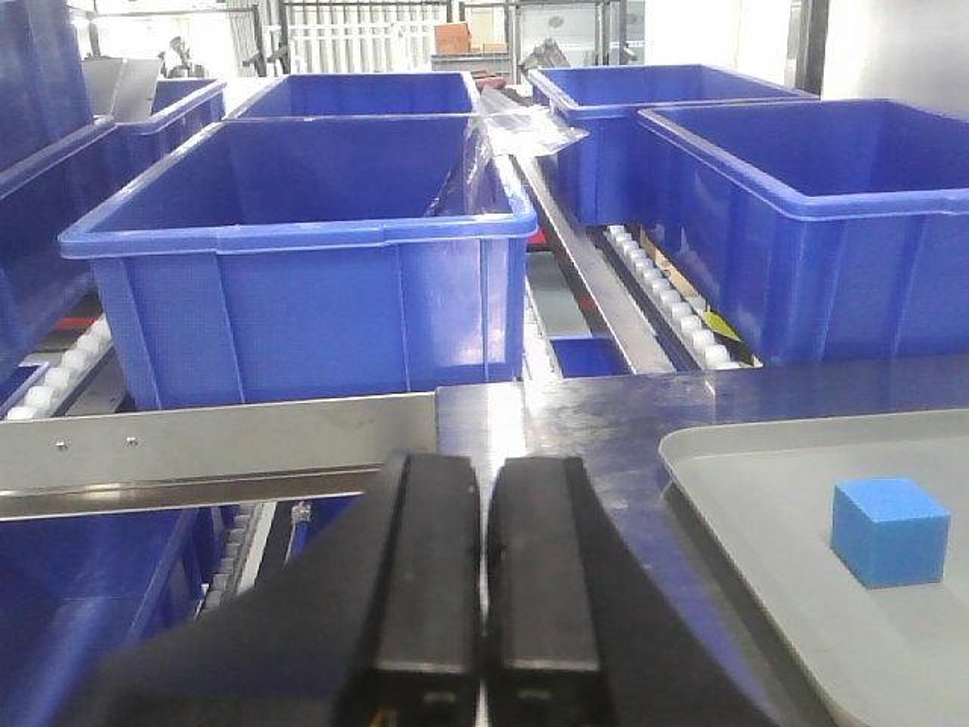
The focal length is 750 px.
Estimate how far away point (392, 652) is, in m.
0.074
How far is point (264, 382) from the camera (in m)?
0.610
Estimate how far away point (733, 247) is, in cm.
71.5
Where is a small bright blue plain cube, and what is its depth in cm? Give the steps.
Pixel: (889, 529)
Endpoints: (891, 479), (891, 585)
Size in pixels = 585 - 479 = 106 px
Physical size ≈ 4.8 cm
Depth = focal length · physical size / size in pixels = 750 · 4.8 / 106 = 34.0 cm
